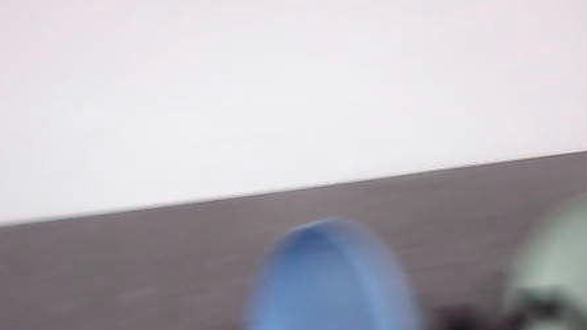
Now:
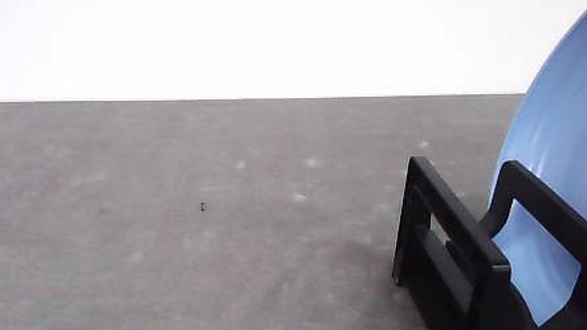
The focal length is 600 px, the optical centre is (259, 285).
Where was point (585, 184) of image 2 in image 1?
out of view
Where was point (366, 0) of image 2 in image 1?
[158, 132]
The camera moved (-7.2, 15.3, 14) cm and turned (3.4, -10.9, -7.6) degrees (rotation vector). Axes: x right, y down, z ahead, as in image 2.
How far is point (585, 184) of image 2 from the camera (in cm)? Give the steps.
Match in image 1: out of view, so can't triangulate
Estimated depth ≈ 33.6 cm
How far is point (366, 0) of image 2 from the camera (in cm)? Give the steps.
Match in image 1: (158, 132)
Lens distortion: small
With the camera's turn undone = (158, 132) rotated by (-3.4, 10.9, 7.6) degrees = (292, 167)
Parallax in y = 167 - 0 = 167 px
Pixels from centre = 167 - 285 = -118 px
Depth = (focal length · move down - pixels from centre · move ahead) / parallax = (600 · 15.3 - (-118) · 14) / 167 = (9180 - (-1652)) / 167 = 10832 / 167 = 64.9 cm
